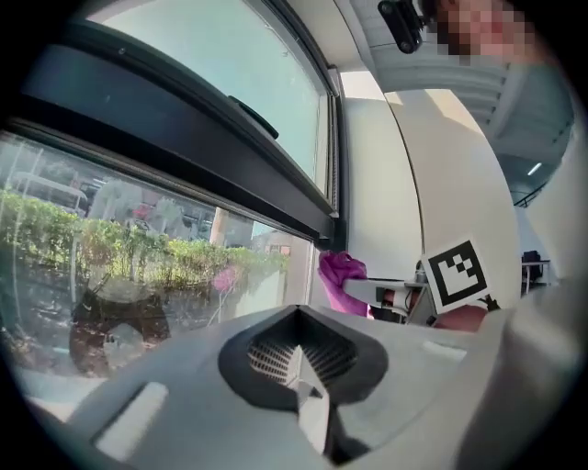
[INFO] estimated depth of pixel (326, 152): 0.512 metres
[INFO] far object pixel (262, 195) vs pixel (407, 164): pixel (407, 164)
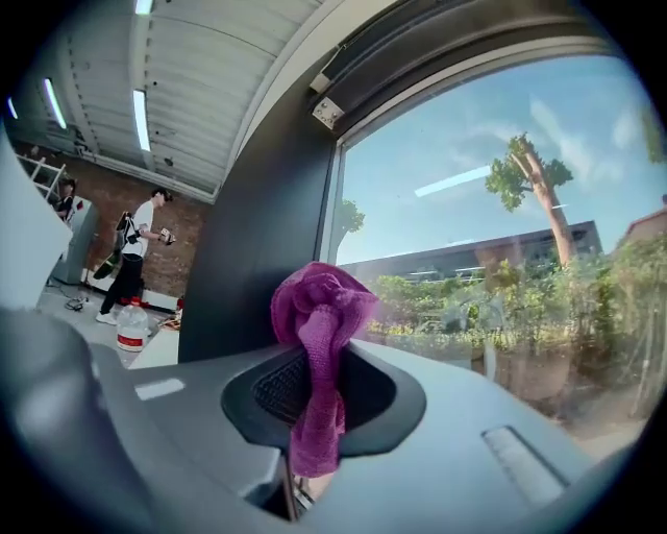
[INFO] estimated depth of pixel (205, 176): 2.370 metres
[INFO] far object pixel (319, 250) vs pixel (222, 142): pixel (222, 142)
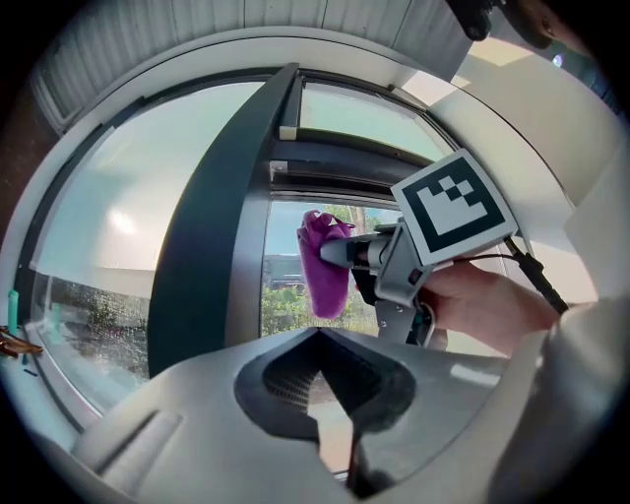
[INFO] estimated depth of pixel (209, 205): 0.112 metres
[INFO] far object pixel (378, 254) vs pixel (360, 263): pixel (360, 263)
